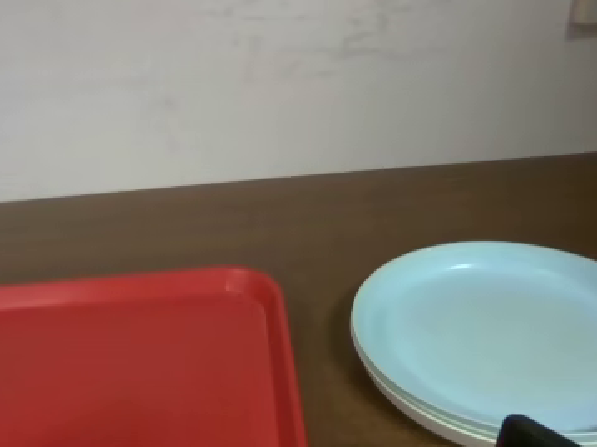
(1) Guess how far the tray @ (x=39, y=394) is from the lens.
Solution: 324 mm
(2) From the camera, how far is the plates @ (x=529, y=336)?
Solution: 356 mm
(3) Camera-to-surface at (x=305, y=123) range?
Solution: 604 mm
(4) Straight-line distance, the plates @ (x=529, y=336) to the surface at (x=107, y=188)?
Solution: 463 mm
(5) Seen from the camera, which is farther off, the surface at (x=80, y=283) or the surface at (x=153, y=29)?
Solution: the surface at (x=153, y=29)
(6) Compute the norm of the vector from the surface at (x=399, y=128) to the tray @ (x=39, y=394).
Solution: 458 mm
(7) Depth to the surface at (x=107, y=188), please.
Solution: 613 mm
